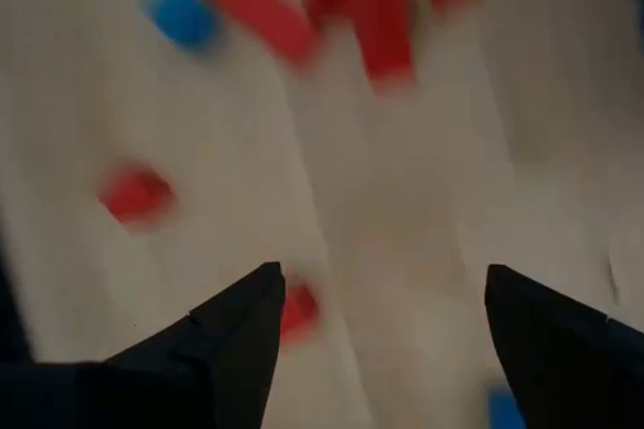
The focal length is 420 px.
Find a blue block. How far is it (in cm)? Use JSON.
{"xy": [183, 16], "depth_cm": 26.0}
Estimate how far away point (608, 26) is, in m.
0.253
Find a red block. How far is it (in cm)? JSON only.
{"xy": [138, 195], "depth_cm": 27.0}
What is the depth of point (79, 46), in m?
0.305
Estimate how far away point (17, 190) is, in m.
0.319
